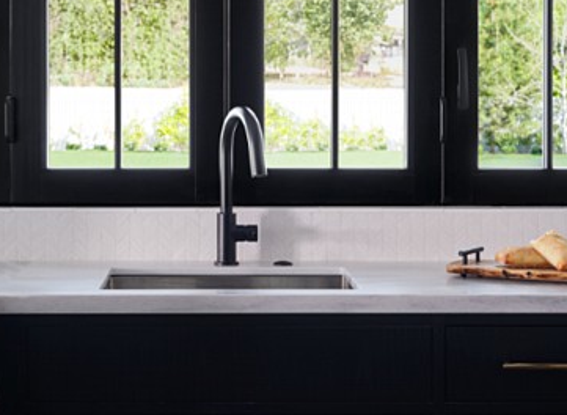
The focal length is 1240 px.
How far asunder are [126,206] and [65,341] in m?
0.62

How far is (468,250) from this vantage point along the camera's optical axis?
3.02 metres

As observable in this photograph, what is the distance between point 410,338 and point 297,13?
972mm

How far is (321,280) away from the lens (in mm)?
3046

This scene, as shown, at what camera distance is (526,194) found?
10.7 feet

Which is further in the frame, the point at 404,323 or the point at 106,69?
the point at 106,69

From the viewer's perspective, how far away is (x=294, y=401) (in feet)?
8.78

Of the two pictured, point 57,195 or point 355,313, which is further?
point 57,195

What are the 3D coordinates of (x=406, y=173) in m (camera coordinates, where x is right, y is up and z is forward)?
(0.32, 0.09, 3.24)

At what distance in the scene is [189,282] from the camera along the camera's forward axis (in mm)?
3032

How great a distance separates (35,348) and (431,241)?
1.08m

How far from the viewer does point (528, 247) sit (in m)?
2.92

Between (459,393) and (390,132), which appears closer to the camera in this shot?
(459,393)

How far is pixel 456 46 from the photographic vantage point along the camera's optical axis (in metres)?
3.21

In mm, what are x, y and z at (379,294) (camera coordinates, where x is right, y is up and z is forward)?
(200, -181, 2655)

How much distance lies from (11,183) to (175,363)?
0.81 metres

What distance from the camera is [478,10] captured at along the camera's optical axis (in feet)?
10.5

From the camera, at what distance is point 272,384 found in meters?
2.67

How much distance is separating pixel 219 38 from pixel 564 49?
0.90m

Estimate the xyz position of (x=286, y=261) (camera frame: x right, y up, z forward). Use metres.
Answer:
(0.01, -0.13, 3.14)

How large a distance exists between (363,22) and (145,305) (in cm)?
103
